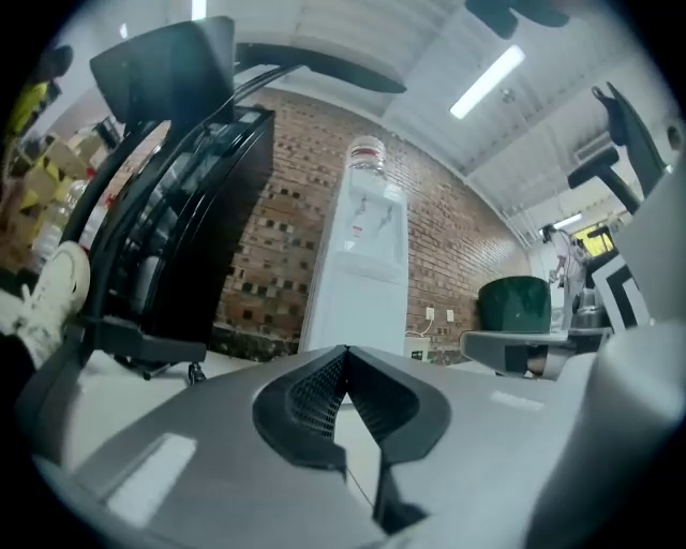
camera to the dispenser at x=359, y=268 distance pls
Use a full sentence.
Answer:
The distance from the camera to the dispenser at x=359, y=268 is 466 mm.
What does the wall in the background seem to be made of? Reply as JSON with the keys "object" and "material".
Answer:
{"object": "wall", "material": "brick"}
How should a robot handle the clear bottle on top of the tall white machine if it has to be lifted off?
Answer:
Grip firmly, keep steady, avoid spilling
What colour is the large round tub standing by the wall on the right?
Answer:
Dark green
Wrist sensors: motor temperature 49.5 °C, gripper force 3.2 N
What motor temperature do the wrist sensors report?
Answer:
49.5 °C
